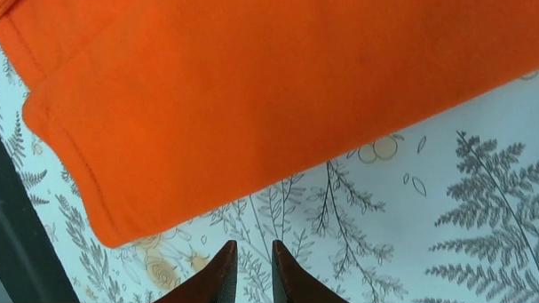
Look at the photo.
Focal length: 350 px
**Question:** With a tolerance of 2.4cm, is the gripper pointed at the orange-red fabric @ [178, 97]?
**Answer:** nope

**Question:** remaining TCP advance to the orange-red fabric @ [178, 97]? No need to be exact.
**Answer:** 7cm forward.

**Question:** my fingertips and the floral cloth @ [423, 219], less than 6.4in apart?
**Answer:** yep

